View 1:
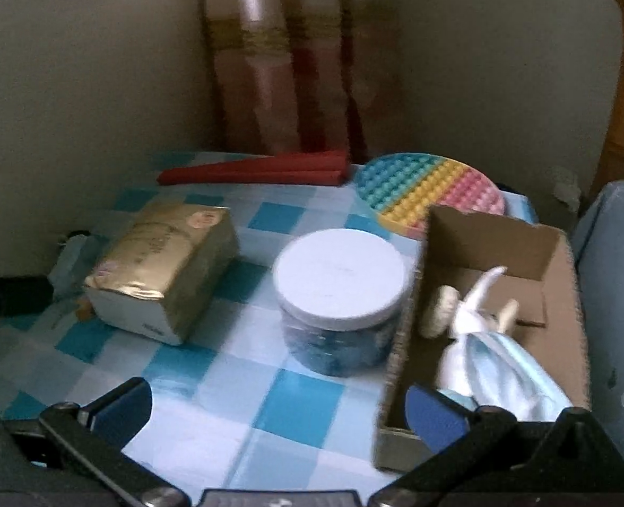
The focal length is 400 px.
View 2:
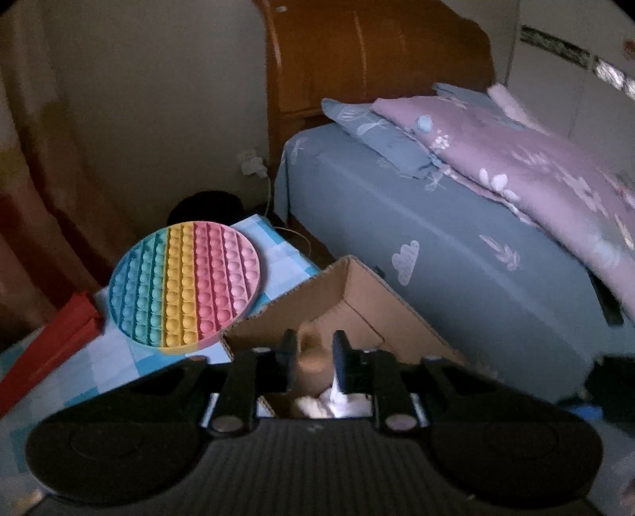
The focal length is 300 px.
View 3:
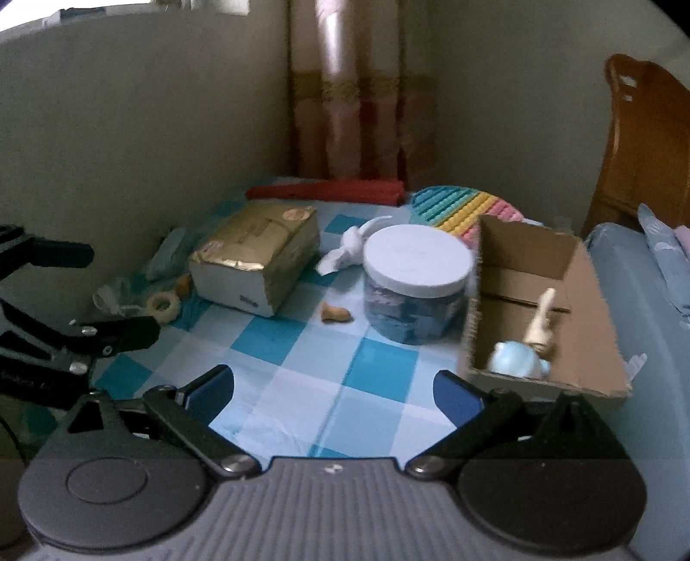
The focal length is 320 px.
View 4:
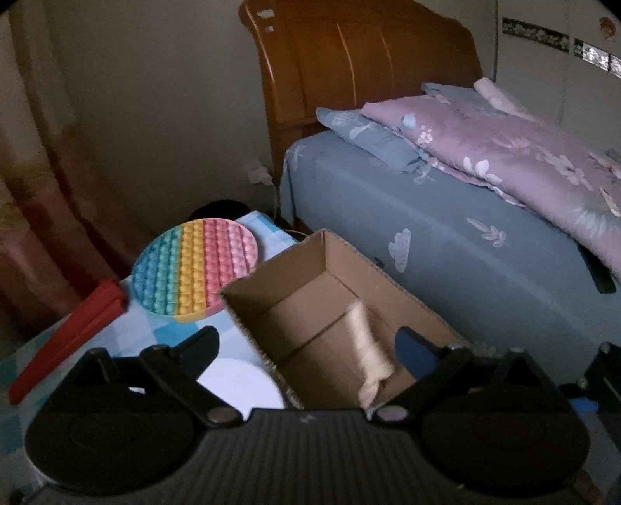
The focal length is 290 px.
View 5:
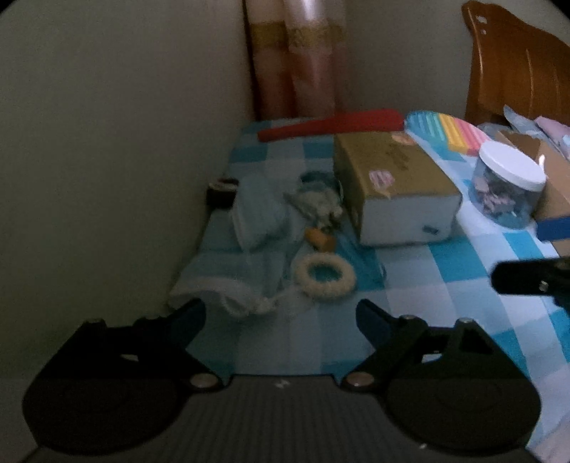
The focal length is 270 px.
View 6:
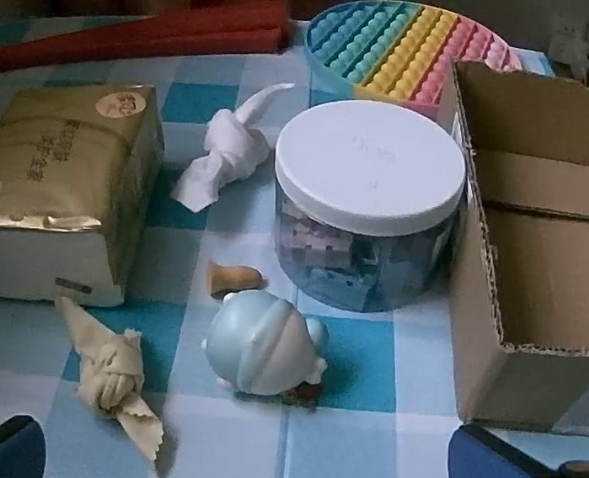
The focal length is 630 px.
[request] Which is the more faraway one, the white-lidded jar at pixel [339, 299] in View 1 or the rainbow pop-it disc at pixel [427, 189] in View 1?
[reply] The rainbow pop-it disc
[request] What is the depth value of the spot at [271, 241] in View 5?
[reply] 24.4 cm
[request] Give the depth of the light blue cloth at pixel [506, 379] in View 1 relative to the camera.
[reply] 21.7 cm
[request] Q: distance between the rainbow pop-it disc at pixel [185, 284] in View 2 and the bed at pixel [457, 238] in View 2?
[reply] 51.6 cm
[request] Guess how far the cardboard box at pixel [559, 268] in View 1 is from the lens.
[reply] 29.9 cm
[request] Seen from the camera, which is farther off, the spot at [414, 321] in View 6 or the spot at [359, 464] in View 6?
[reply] The spot at [414, 321] in View 6
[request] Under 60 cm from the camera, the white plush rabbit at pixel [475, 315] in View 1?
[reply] Yes
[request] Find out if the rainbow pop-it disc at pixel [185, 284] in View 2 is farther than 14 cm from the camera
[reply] Yes
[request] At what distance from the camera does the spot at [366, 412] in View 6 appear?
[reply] 28.3 cm
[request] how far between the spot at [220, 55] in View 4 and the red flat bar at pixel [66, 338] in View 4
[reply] 95.9 cm
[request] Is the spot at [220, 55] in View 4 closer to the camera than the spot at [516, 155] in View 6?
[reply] No
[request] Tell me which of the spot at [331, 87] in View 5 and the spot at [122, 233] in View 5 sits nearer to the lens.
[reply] The spot at [122, 233] in View 5
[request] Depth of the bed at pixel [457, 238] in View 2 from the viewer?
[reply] 56.6 cm
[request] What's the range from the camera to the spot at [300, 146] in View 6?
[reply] 31.2 cm
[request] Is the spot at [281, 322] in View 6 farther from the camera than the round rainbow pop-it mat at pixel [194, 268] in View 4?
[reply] No
